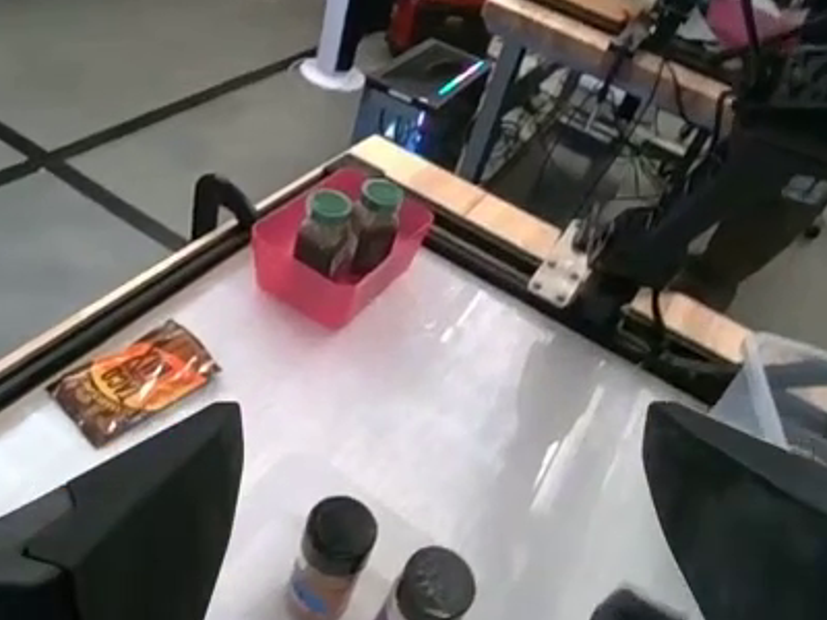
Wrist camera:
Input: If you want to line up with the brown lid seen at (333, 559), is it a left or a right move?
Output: left
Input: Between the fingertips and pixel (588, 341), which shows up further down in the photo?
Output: the fingertips
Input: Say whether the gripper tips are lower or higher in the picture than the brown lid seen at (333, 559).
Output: higher
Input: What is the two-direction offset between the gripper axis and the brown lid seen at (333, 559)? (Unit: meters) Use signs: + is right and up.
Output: [-0.044, -0.217]
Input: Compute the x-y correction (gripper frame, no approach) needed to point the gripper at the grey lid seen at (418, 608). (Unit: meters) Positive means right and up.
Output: [0.006, -0.232]
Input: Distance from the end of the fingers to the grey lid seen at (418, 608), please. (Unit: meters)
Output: 0.312
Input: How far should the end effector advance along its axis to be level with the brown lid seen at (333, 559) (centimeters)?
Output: 23.2
